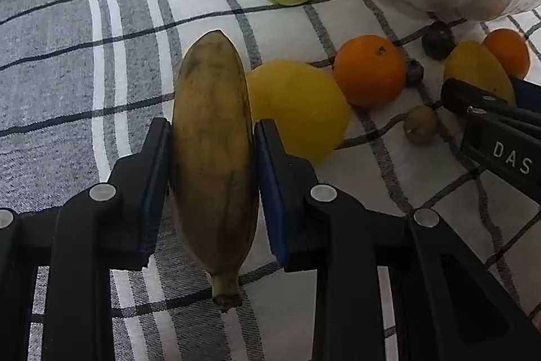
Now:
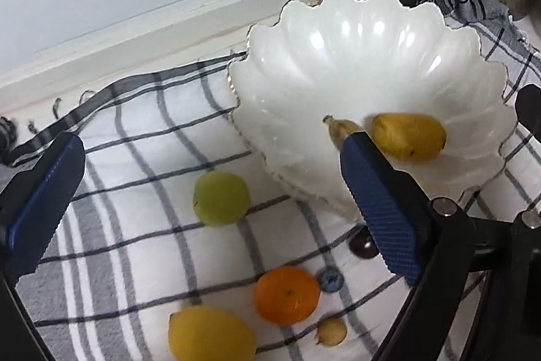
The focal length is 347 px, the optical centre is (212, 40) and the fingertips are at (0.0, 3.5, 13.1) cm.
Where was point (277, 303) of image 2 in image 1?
[367, 63]
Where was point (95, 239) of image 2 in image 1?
[139, 21]
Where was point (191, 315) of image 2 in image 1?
[272, 62]
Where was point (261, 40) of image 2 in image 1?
out of view
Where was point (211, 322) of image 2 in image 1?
[302, 71]
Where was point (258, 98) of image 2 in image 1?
out of view
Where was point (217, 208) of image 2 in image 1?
out of view
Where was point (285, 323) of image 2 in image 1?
[371, 104]
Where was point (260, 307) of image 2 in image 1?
[342, 78]
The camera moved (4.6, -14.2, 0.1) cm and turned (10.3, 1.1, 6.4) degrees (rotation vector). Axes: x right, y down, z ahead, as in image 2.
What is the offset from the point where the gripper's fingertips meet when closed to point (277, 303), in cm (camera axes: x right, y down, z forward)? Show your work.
In image 1: (367, 63)
Lens distortion: too large to triangulate
Depth ≈ 18.3 cm
Right of the camera ≈ 4.5 cm
Down from the camera ≈ 17.9 cm
From the fingertips = (right, down, depth) - fingertips = (4.5, 17.9, 18.3) - (0.0, 3.5, 13.1) = (4.5, 14.4, 5.2) cm
Would closing now pinch that exact spot? no
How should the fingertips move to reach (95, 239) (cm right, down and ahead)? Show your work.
In image 1: (139, 21)
Lens distortion: too large to triangulate
Depth ≈ 26.9 cm
Right of the camera ≈ -10.8 cm
Down from the camera ≈ 18.3 cm
From the fingertips = (right, down, depth) - fingertips = (-10.8, 18.3, 26.9) - (0.0, 3.5, 13.1) = (-10.8, 14.8, 13.8) cm
Would closing now pinch that exact spot? no
